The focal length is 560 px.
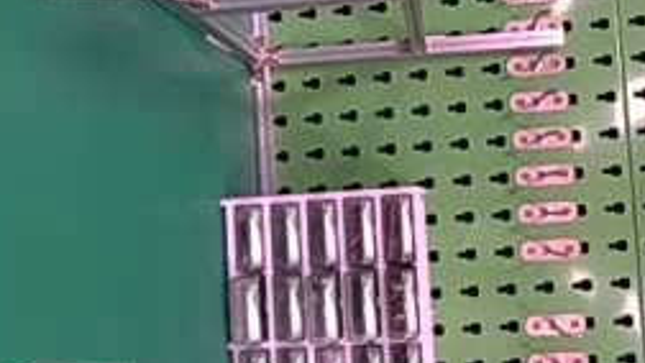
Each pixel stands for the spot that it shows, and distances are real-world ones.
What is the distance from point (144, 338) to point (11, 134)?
0.204 meters

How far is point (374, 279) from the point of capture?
1.936 feet

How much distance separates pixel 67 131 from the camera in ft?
1.323

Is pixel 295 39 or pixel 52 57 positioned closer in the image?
pixel 52 57

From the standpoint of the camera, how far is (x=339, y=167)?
0.767 m

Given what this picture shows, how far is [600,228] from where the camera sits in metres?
0.686

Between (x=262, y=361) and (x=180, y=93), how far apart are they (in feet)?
0.977

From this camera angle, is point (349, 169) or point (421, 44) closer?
point (421, 44)

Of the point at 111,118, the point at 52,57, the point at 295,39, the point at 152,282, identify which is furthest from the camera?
the point at 295,39

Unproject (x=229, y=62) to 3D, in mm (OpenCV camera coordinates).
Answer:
(-112, -147, 700)

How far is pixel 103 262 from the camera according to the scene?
0.431 m

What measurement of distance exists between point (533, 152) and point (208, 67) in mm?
422

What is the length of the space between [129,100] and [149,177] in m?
0.068

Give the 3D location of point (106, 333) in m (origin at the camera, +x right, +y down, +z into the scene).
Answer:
(-0.156, 0.112, 0.428)

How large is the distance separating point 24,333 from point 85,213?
0.093 m

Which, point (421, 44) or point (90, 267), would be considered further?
point (421, 44)

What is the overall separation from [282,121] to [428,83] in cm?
21.1

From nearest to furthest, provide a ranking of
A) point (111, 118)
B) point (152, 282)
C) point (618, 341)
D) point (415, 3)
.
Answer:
1. point (111, 118)
2. point (152, 282)
3. point (415, 3)
4. point (618, 341)

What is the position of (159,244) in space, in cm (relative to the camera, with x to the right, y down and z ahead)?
(-14.2, 5.6, 51.3)

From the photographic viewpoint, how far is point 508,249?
2.352 feet

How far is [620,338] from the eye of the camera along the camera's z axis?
675 millimetres

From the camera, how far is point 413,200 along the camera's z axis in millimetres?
592

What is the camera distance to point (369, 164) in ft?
2.485
